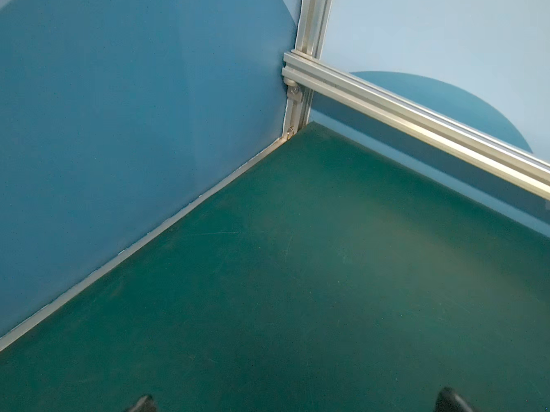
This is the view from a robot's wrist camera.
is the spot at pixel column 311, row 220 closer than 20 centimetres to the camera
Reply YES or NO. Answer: NO
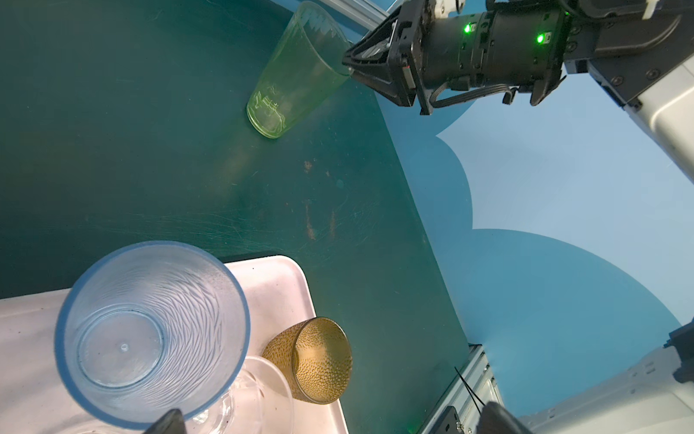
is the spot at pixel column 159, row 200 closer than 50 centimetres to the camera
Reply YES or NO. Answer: YES
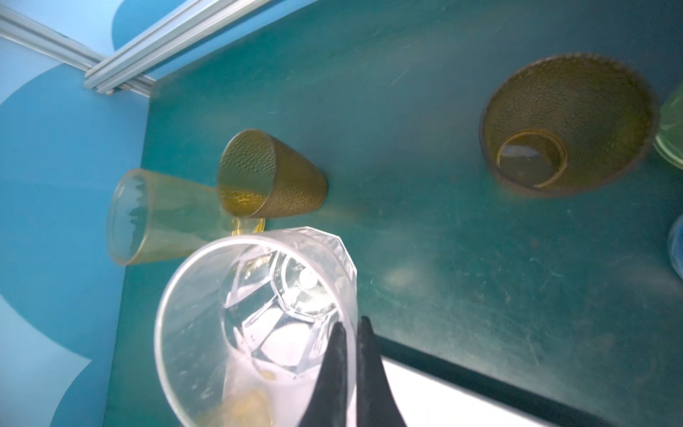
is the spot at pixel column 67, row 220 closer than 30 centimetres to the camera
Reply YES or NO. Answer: NO
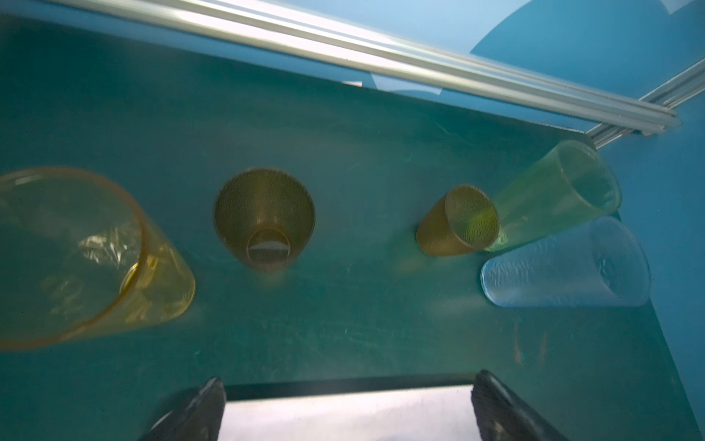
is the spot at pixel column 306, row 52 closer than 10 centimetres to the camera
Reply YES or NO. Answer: NO
